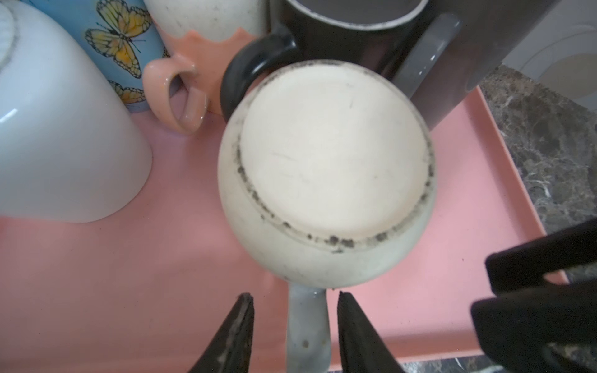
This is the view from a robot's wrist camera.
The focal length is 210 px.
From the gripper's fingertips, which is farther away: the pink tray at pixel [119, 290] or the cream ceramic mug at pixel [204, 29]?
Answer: cream ceramic mug
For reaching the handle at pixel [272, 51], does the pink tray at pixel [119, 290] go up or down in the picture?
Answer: up
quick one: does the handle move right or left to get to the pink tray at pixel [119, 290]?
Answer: left
